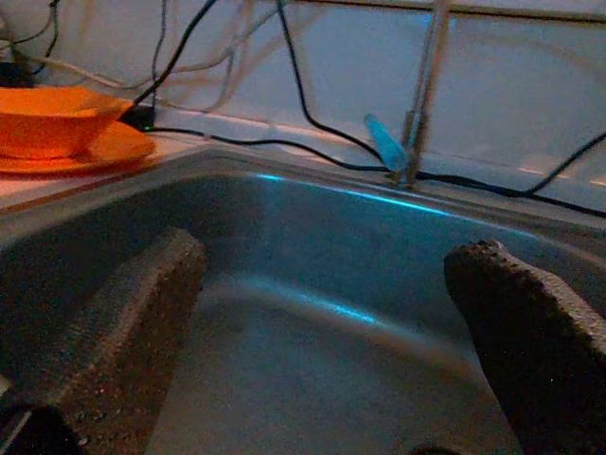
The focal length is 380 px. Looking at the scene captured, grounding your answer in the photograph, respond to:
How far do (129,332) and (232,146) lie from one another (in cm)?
47.4

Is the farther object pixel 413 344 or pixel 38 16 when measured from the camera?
pixel 38 16

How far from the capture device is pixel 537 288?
0.233 ft

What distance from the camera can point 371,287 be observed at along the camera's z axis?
1.440ft

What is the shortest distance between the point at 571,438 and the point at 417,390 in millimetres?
363

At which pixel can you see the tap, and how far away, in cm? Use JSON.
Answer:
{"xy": [418, 104], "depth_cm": 40.7}

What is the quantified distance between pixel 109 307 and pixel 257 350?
368mm

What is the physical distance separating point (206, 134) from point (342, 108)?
20.5 centimetres

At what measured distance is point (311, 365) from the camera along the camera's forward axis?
1.314 ft

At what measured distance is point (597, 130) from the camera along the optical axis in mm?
393

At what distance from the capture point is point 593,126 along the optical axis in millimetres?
393

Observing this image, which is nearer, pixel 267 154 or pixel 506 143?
pixel 506 143

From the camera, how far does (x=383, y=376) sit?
1.314 feet

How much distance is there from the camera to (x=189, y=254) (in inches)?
3.49

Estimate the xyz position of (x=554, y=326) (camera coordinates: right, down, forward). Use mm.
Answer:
(44, 18, 66)

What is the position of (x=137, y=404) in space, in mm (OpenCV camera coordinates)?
(-28, 31, 65)

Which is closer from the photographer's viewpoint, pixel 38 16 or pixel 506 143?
pixel 506 143

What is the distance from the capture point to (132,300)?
2.58 inches
